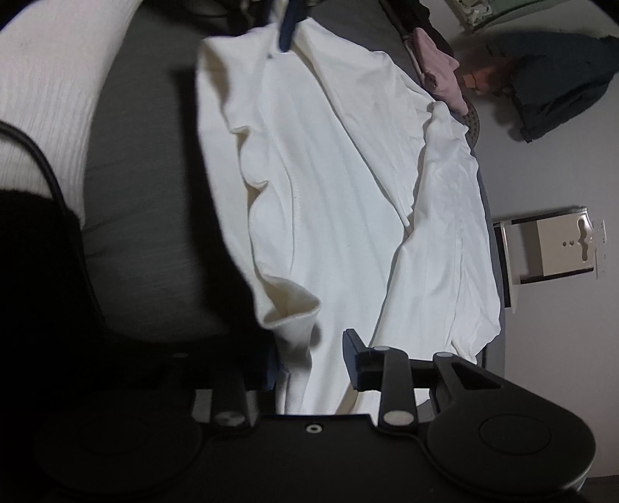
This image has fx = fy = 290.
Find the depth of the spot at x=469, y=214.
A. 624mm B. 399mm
B
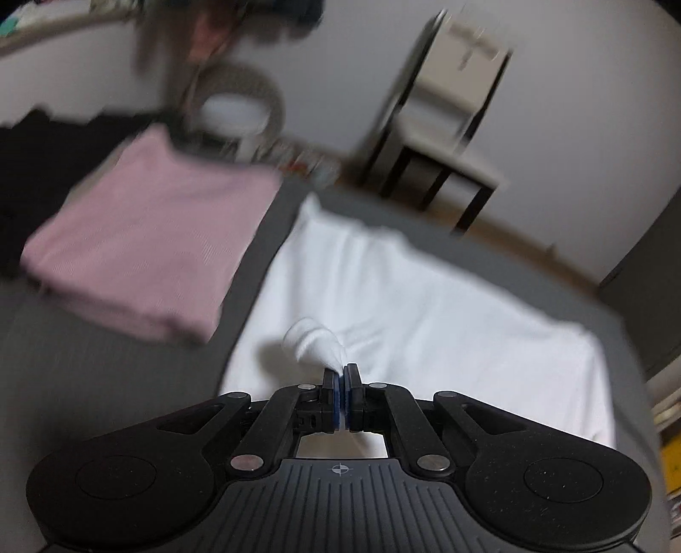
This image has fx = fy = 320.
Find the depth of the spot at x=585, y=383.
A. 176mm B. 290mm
B
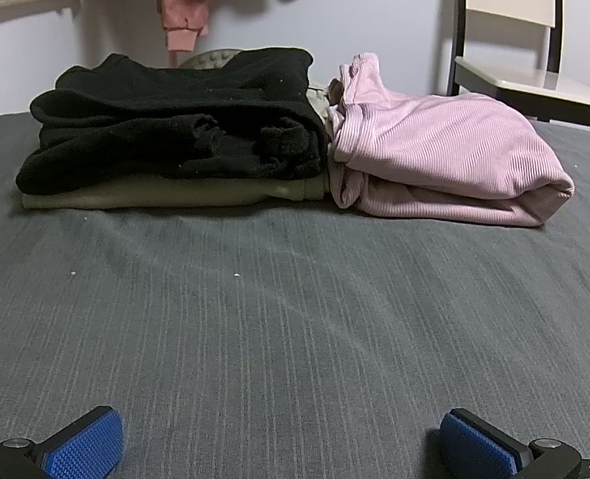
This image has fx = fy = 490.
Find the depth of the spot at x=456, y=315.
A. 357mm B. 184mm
B
